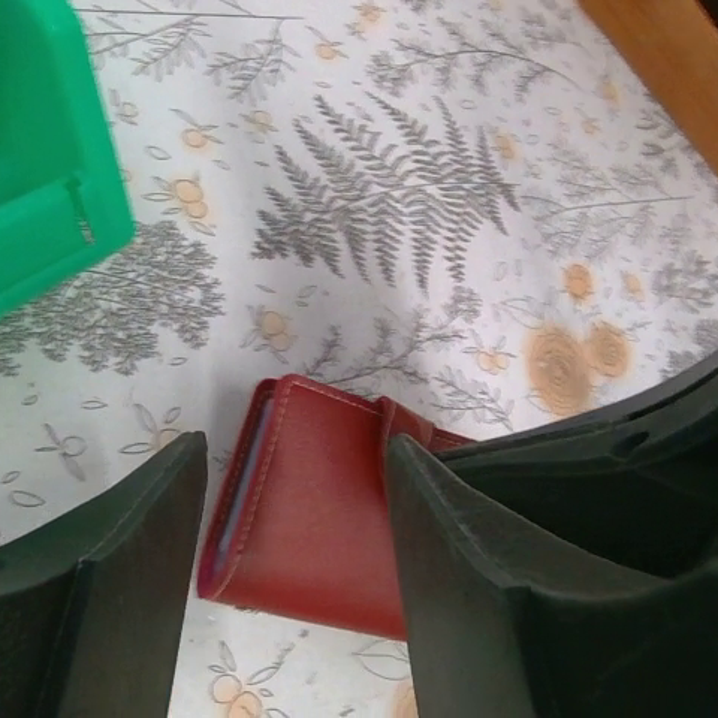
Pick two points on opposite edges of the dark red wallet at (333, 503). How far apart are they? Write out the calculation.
True span ~ 7.1 cm
Edges: (297, 619), (365, 400)
Span in the image = sqrt((365 - 297)**2 + (619 - 400)**2) = 229 px
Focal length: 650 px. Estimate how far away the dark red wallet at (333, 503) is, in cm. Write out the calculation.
Distance = focal length * true span / span in the image = 650 * 7.1 / 229 = 20.2 cm
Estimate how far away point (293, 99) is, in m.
0.280
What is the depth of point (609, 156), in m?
0.379
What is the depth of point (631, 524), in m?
0.151
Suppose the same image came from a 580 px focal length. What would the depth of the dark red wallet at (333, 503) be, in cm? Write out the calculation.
Distance = focal length * true span / span in the image = 580 * 7.1 / 229 = 18.0 cm
